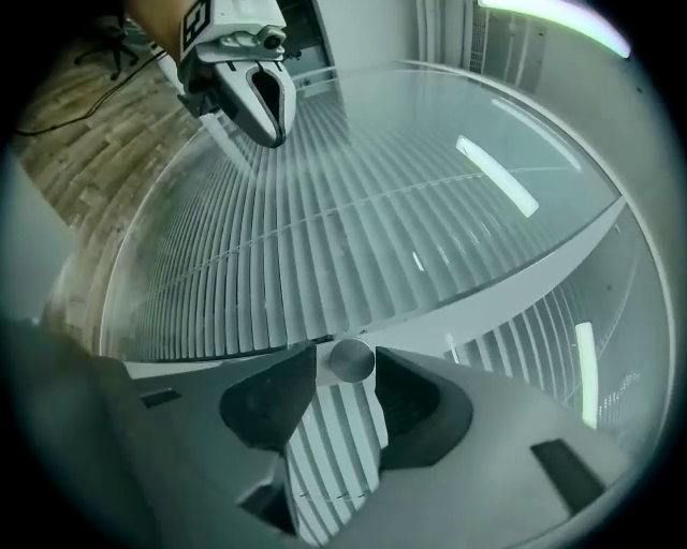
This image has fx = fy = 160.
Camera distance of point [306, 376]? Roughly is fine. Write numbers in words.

nine centimetres

